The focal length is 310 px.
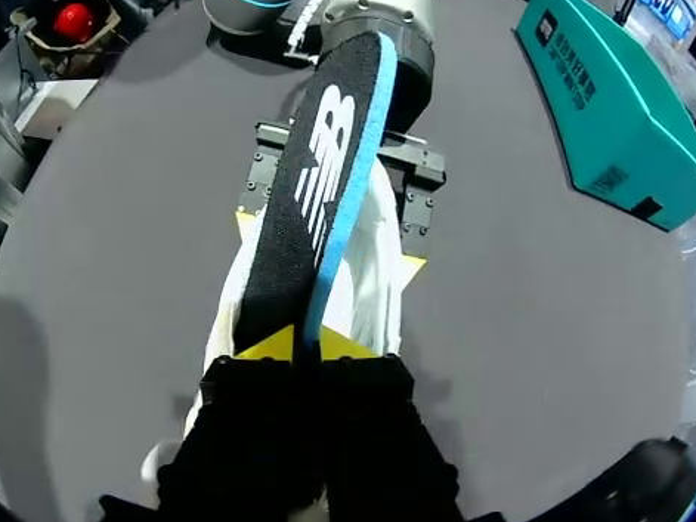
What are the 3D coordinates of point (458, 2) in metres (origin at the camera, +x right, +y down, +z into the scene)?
(0.239, -0.476, 0.423)

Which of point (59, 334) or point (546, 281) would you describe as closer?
point (59, 334)

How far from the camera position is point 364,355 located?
0.100 meters

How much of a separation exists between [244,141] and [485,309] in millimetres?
255

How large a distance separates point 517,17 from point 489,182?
525mm

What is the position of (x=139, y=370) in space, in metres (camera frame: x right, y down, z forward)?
(-0.149, 0.088, 0.186)

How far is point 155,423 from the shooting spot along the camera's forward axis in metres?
0.177

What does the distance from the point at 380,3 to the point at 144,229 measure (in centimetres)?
25.9

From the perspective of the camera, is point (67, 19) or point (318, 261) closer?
point (318, 261)

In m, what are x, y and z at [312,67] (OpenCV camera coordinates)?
(-0.034, -0.213, 0.298)

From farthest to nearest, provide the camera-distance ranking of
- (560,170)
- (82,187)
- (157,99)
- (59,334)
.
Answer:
1. (560,170)
2. (157,99)
3. (82,187)
4. (59,334)

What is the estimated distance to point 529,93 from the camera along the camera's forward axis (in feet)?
1.136

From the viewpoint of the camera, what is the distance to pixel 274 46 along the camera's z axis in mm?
304

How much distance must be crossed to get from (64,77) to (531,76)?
201.8 centimetres

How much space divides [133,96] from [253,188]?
0.775 ft

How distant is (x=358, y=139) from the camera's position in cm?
9.5

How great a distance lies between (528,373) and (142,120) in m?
0.441

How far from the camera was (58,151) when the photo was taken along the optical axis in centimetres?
22.2

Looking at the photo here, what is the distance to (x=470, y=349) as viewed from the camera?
0.228 metres

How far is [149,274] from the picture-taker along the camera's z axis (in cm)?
20.9

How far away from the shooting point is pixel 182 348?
0.198 metres

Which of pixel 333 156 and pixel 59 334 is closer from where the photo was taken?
pixel 333 156

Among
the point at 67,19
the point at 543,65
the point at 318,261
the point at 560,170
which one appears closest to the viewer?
the point at 318,261
